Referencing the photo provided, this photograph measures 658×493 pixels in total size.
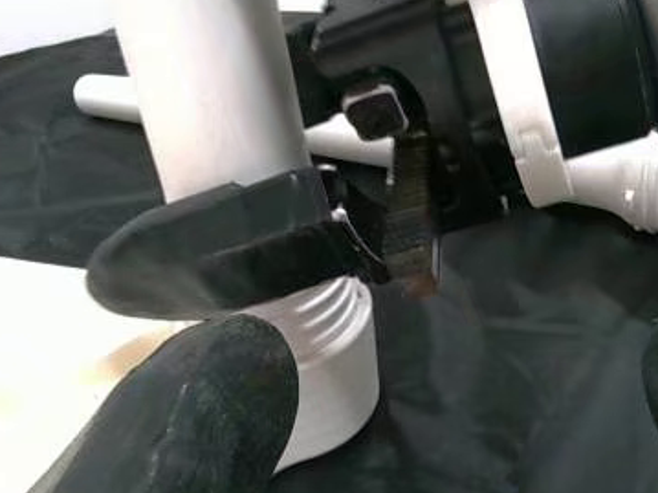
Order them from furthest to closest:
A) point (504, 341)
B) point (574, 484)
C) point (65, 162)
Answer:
point (65, 162), point (504, 341), point (574, 484)

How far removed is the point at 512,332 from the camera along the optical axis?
247mm

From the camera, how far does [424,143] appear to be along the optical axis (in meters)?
0.161

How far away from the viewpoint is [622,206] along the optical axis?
0.286 m

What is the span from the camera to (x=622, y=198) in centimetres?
28.5

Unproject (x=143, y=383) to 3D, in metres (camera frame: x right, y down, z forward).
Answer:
(-0.019, 0.014, 0.077)

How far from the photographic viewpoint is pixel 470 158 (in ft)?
0.520

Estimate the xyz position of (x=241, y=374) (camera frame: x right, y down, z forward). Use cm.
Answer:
(-1.0, 1.5, 8.5)

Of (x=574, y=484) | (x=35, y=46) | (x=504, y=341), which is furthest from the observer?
(x=35, y=46)

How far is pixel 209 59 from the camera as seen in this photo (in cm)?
16.3

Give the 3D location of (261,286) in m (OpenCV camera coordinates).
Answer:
(-0.013, 0.008, 0.149)

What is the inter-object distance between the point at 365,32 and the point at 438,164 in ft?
0.103

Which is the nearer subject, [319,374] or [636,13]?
[636,13]

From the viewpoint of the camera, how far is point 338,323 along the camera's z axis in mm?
194

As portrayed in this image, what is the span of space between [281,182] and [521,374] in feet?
0.391

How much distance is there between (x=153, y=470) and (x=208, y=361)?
19 mm

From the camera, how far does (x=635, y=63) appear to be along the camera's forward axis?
0.137 m

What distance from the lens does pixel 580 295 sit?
25.9cm

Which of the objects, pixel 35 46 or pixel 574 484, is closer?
pixel 574 484

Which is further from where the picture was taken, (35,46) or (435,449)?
(35,46)

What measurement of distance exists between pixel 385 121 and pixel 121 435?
108mm

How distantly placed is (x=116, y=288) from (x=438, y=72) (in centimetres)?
8.0

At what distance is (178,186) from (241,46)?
0.035m
